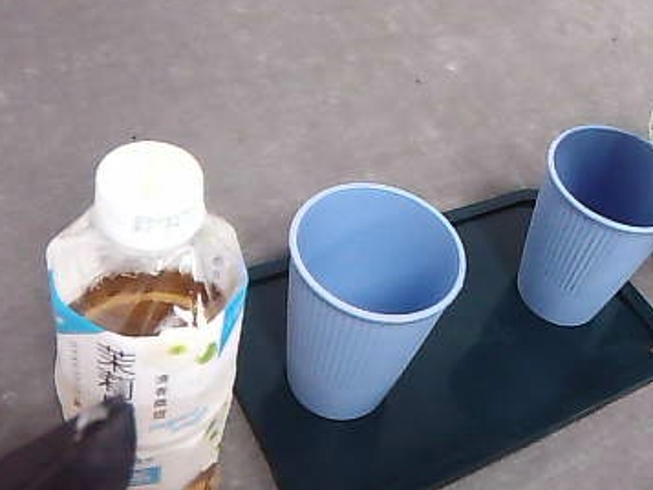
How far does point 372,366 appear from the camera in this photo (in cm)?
40.2

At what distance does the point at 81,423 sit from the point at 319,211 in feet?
0.964

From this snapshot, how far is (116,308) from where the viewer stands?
0.888 feet

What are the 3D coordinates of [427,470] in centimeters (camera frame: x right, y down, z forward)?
(5.3, 11.9, 44.0)

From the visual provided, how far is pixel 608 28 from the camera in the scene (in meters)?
0.775

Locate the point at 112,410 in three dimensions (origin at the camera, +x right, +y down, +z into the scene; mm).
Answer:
(-29, 23, 123)

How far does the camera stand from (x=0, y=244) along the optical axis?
49.9 cm

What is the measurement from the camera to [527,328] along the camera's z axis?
20.21 inches

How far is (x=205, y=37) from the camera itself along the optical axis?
2.145 feet

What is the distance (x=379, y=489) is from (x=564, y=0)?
0.556 meters

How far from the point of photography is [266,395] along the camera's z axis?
452 millimetres

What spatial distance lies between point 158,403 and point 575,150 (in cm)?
29.6

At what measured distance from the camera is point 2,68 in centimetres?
59.2

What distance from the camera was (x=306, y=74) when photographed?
0.648 m

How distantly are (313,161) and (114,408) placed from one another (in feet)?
1.541

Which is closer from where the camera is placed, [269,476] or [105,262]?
[105,262]

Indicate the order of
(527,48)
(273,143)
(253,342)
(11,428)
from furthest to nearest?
1. (527,48)
2. (273,143)
3. (253,342)
4. (11,428)

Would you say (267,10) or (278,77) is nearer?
(278,77)

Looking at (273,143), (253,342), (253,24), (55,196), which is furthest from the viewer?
(253,24)

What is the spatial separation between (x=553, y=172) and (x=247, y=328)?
0.633ft

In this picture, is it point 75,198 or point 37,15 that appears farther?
point 37,15

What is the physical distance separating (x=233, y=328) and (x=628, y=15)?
2.144 feet

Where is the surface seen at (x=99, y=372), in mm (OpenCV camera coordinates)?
(-73, 41, 287)
